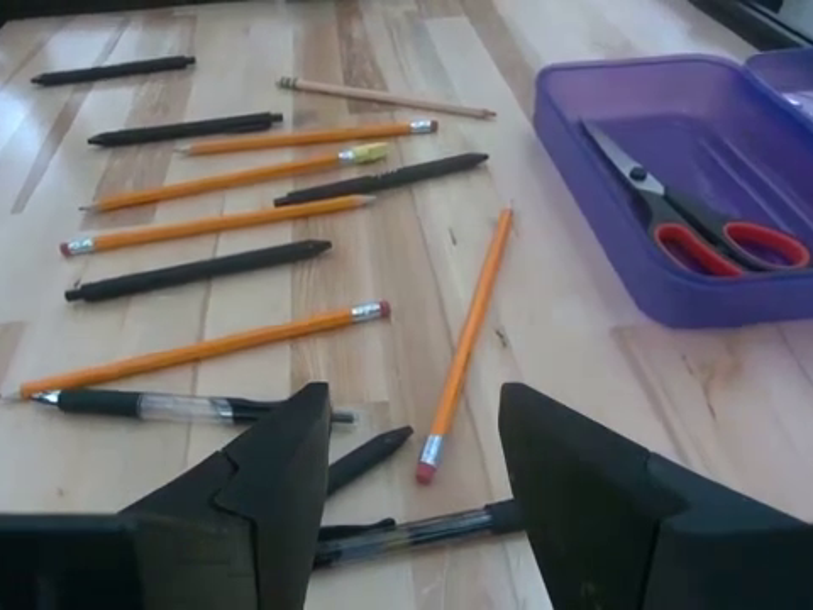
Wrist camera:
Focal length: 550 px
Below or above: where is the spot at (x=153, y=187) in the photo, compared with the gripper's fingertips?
above
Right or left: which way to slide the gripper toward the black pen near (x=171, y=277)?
left
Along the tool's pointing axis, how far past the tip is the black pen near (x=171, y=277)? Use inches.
7.4 in
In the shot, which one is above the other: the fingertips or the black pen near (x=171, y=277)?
the black pen near (x=171, y=277)
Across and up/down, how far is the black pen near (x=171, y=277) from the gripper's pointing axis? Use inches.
left: 4.5 in, down: 1.3 in
